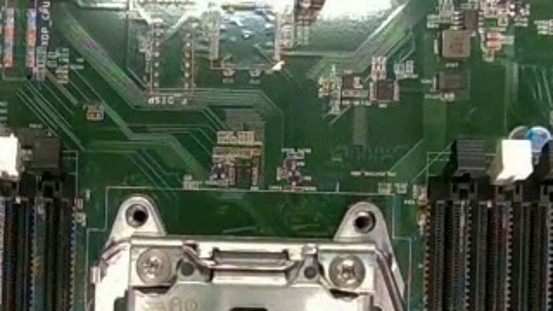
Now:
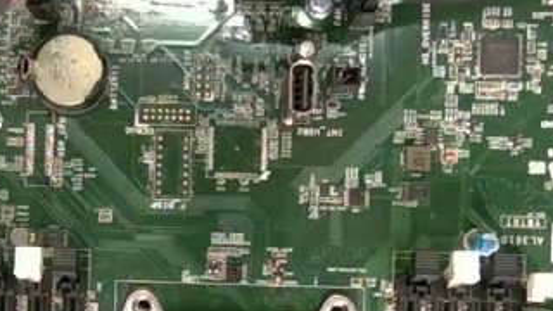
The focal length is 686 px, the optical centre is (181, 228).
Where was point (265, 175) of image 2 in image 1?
[278, 65]
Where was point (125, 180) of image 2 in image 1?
[118, 71]
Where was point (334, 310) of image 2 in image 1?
[359, 220]
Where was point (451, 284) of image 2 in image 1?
[499, 179]
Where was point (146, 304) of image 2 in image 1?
[141, 214]
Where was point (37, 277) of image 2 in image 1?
[13, 173]
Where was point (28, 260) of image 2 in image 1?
[3, 151]
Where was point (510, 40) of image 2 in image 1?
out of view
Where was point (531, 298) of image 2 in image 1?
out of view
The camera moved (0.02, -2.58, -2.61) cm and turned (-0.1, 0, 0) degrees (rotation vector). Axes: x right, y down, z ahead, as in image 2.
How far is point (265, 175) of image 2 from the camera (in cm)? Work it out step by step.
Same point in image 1: (278, 65)
Lens distortion: small
Corrected for the turn = (278, 65) rotated by (0.1, 0, 0) degrees = (278, 64)
Shift in y = 64 - 175 = -111 px
Pixels from centre = 64 - 228 = -164 px
Depth = (focal length * move down - pixels from centre * move ahead) / shift = (686 * (-2.58) - (-164) * (-2.61)) / (-111) = (-1769.88 - 428.04) / (-111) = -2197.92 / (-111) = 19.8 cm
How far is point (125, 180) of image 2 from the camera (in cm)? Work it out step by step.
Same point in image 1: (118, 71)
Lens distortion: small
Corrected for the turn = (118, 71) rotated by (0.1, 0, 0) degrees = (118, 70)
Shift in y = 70 - 180 = -110 px
Pixels from centre = 70 - 228 = -158 px
Depth = (focal length * move down - pixels from centre * move ahead) / shift = (686 * (-2.58) - (-158) * (-2.61)) / (-110) = (-1769.88 - 412.38) / (-110) = -2182.26 / (-110) = 19.8 cm
